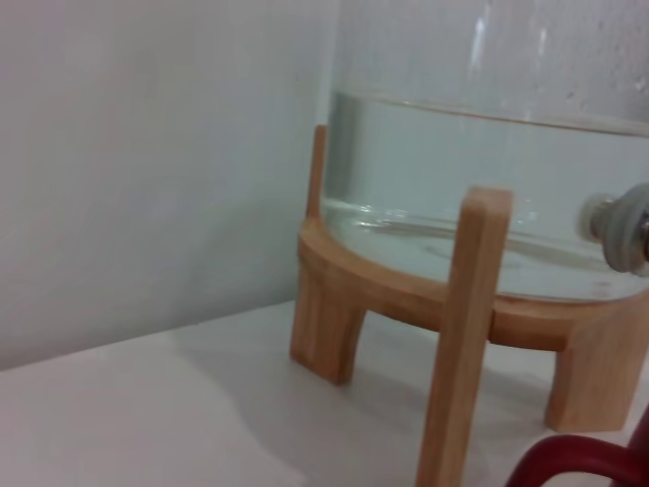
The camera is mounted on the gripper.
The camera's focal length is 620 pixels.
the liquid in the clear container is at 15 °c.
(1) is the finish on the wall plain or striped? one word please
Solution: plain
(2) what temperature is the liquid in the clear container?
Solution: 15 °c
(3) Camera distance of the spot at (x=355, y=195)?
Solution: About 10.4 inches.
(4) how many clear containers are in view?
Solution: just one
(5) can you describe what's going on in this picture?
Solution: a clear container partly filled with a clear liquid sits in a wooden stand on a white surface, next to a pale wall. part of a spigot shows at the right edge, and something dark red and curved pokes in at the bottom right corner.
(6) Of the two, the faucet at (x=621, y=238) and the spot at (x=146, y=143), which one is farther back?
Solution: Looks like the spot at (x=146, y=143).
